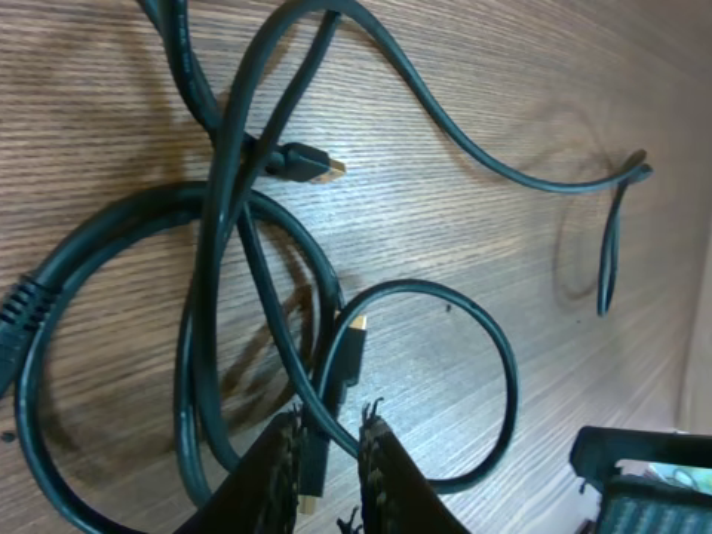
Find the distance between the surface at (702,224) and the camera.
around 68.7 centimetres

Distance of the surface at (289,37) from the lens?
around 16.7 centimetres

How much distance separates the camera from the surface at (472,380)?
around 29.9 centimetres

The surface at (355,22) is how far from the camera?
around 18.7 centimetres

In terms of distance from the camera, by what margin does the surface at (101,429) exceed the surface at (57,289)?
around 2.0 centimetres

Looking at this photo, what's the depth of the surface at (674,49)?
around 46.8 centimetres

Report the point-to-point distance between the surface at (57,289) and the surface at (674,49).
around 55.7 centimetres

